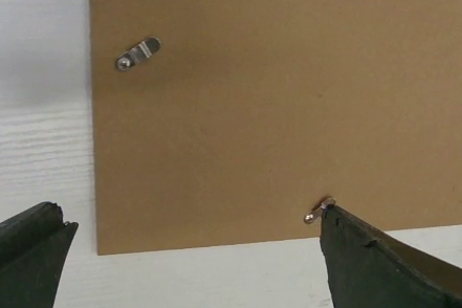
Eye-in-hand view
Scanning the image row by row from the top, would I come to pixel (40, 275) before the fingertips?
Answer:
No.
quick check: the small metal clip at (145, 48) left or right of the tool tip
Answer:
Left.
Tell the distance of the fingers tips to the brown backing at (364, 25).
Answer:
15.4 centimeters.
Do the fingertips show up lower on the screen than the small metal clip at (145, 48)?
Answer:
Yes.
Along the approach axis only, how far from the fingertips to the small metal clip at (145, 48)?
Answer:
9.6 centimeters.
